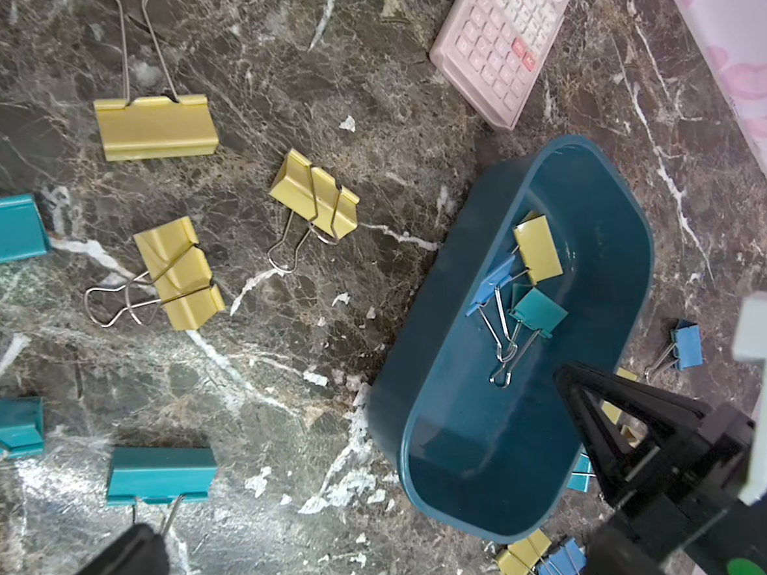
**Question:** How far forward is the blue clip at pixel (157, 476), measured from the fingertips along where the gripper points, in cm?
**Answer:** Close to 10.3 cm.

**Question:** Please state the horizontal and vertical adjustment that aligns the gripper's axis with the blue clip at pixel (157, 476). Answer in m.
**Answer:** The sideways and vertical offset from the gripper's axis to the blue clip at pixel (157, 476) is 0.111 m to the left and 0.091 m down.

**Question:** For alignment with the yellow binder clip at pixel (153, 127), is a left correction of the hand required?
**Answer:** yes

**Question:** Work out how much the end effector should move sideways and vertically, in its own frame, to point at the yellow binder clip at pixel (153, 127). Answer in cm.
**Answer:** Go 10.4 cm to the left and 6.3 cm up.

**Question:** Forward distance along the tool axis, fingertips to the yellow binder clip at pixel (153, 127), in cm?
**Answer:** Roughly 15.9 cm ahead of the tips.

